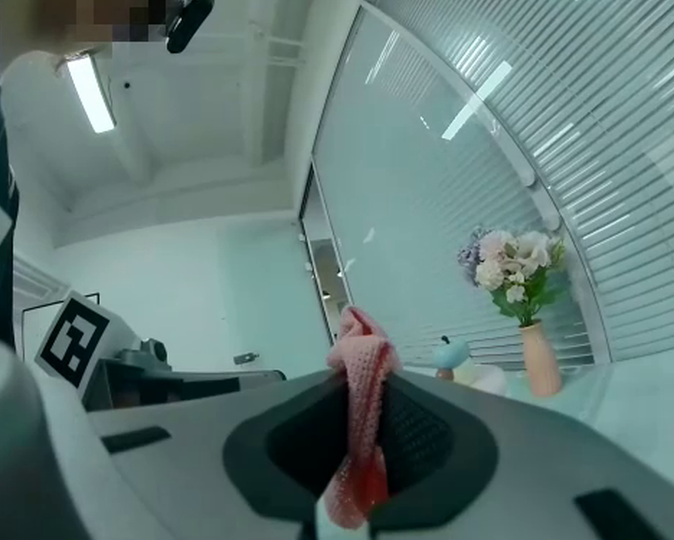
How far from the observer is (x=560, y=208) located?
269 mm

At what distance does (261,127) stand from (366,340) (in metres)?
2.96

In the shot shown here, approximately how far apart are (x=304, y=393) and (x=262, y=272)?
2.31 m

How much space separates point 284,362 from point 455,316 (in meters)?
1.81

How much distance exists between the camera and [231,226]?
2367mm

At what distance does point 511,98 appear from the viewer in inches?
11.73

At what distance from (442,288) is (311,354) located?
1.75m

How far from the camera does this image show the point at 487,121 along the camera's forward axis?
35.0cm

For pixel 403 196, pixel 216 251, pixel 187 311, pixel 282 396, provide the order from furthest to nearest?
pixel 216 251 → pixel 187 311 → pixel 403 196 → pixel 282 396

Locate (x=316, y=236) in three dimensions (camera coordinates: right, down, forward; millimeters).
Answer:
(-250, -390, 2548)

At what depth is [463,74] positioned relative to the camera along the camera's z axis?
38.0 centimetres

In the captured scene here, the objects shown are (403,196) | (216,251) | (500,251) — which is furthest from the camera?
(216,251)

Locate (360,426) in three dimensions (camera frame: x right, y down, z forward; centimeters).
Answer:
(1.0, 7.5, 9.1)

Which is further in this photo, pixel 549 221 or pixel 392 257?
pixel 392 257

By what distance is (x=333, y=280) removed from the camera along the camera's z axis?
242.0 cm

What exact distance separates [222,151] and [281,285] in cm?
201.4

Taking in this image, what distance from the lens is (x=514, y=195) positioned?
35.6 cm

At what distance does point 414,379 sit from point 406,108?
2.658ft

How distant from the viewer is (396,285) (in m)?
0.86

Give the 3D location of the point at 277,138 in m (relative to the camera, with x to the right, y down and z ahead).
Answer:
(-0.834, -1.735, 2.613)

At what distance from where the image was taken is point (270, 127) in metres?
2.40

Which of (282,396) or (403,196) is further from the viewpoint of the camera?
(403,196)

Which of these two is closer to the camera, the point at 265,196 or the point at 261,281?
the point at 261,281
